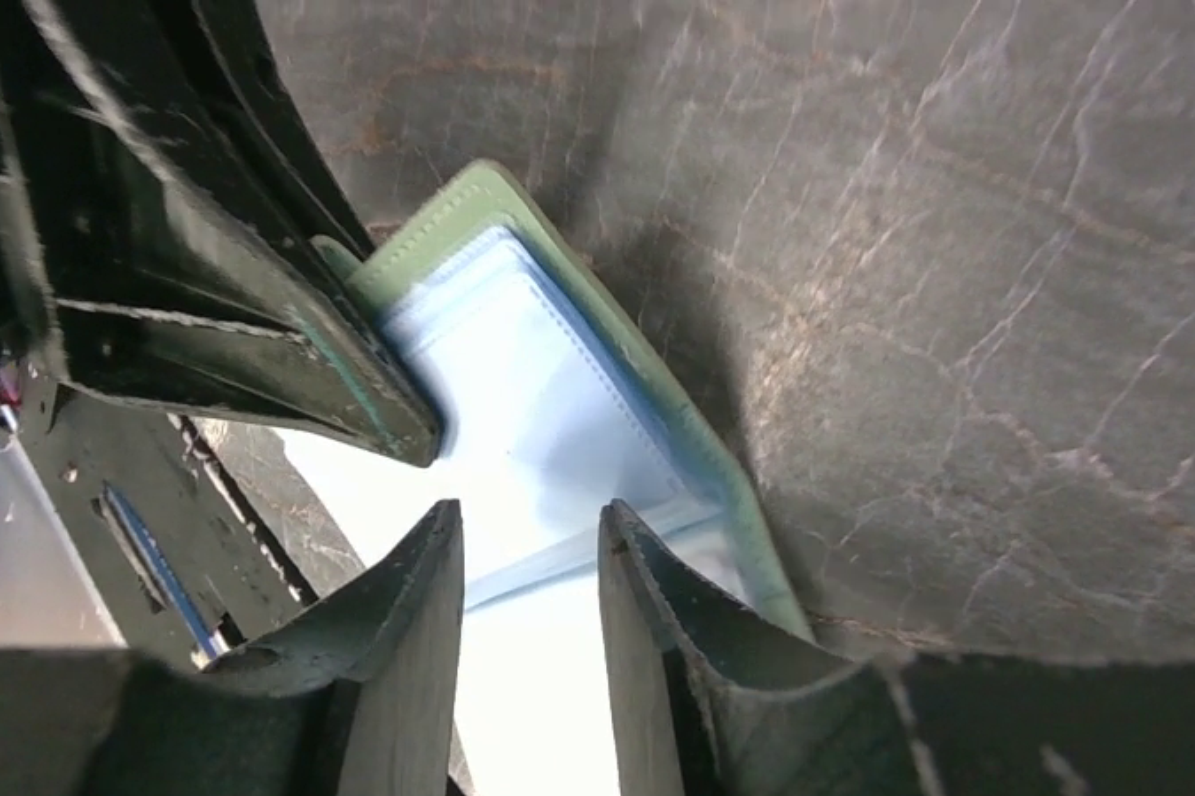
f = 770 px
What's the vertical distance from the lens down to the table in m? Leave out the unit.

0.142

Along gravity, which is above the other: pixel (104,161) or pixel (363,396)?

pixel (104,161)

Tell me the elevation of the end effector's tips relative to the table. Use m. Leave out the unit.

0.029

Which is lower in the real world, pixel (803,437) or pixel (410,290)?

pixel (803,437)

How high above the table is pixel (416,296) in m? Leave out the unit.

0.040

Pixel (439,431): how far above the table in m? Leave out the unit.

0.029

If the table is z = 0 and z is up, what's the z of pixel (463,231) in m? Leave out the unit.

0.042

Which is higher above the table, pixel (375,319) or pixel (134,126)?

pixel (134,126)

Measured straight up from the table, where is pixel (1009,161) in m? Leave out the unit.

0.000

